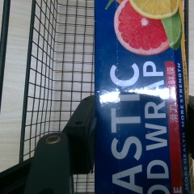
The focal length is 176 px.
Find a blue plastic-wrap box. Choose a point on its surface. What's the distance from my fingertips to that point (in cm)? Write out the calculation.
Where the fingertips would meet: pixel (138, 107), depth ~ 11.2 cm
Blue plastic-wrap box: pixel (139, 109), depth ~ 7.8 cm
Ahead = object depth - fingertip depth = 7.8 - 11.2 = -3.4 cm
Right of the fingertips ~ -0.3 cm
Down from the fingertips ~ -0.1 cm
Straight-line distance = sqrt(ahead**2 + right**2 + down**2) = sqrt((-3.4)**2 + (-0.3)**2 + (-0.1)**2) = 3.4 cm
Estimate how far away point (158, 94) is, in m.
0.079
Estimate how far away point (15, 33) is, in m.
0.225
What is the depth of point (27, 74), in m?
0.155
